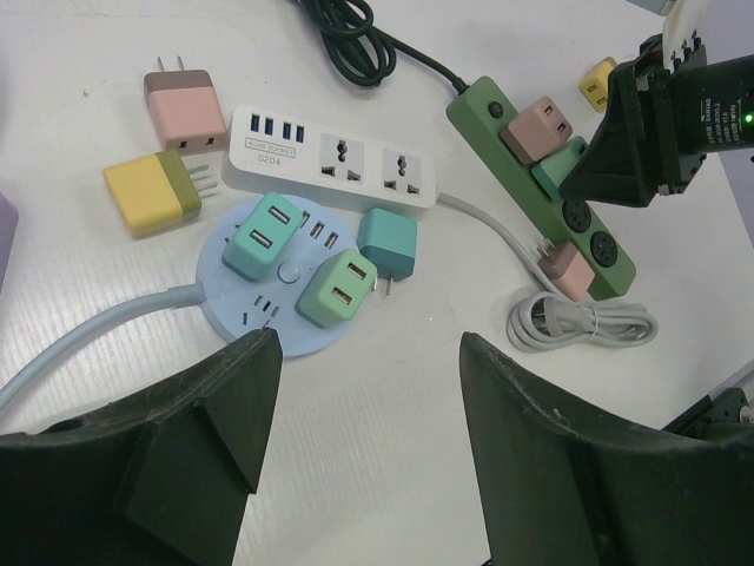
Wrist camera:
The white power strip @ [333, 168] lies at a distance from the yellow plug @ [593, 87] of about thirty-five centimetres.
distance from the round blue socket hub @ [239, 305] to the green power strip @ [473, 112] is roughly twenty-six centimetres
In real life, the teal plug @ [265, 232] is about five centimetres long.
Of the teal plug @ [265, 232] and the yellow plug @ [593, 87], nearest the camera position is the teal plug.
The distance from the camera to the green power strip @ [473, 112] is forty centimetres.
